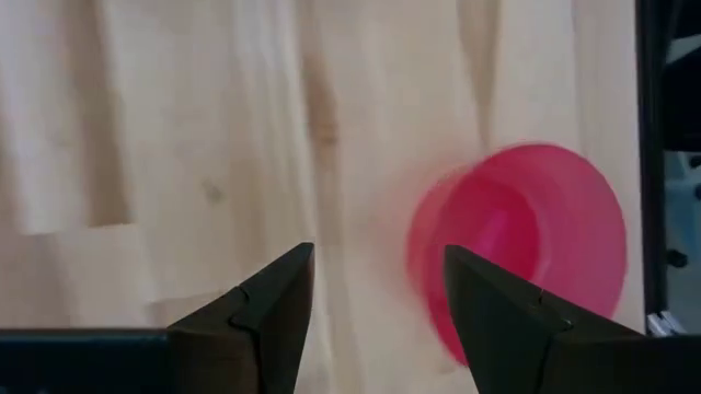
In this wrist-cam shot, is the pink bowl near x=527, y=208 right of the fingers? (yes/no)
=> Yes
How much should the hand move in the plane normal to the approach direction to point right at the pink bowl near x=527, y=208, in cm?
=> Right: 9.8 centimetres / down: 2.4 centimetres
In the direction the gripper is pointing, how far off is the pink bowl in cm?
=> ~10.9 centimetres
